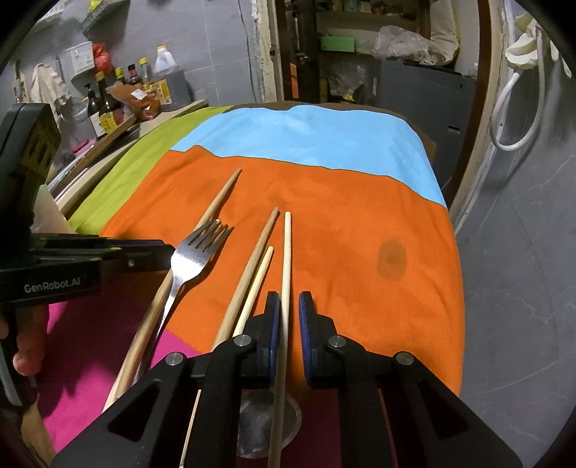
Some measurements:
viewer distance to point x=273, y=164 - 226 millimetres
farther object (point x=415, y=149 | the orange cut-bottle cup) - orange cut-bottle cup not visible
the long chopstick located at x=212, y=209 camera range - 186 millimetres
camera depth of point x=174, y=136 - 314 millimetres
